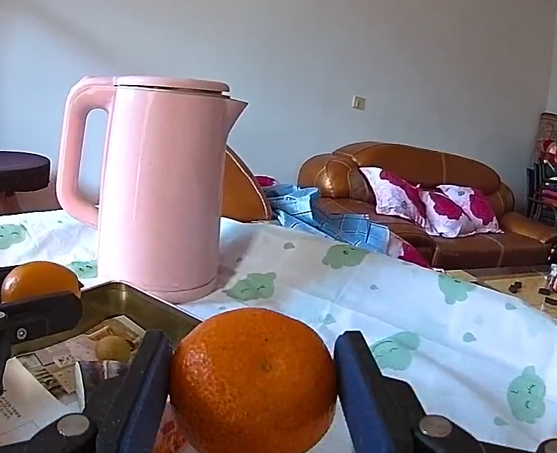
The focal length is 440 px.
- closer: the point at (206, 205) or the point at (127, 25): The point at (206, 205).
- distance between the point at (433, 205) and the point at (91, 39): 2.31 m.
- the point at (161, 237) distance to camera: 0.43 m.
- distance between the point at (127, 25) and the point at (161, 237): 2.26 m.
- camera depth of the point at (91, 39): 2.14 m.
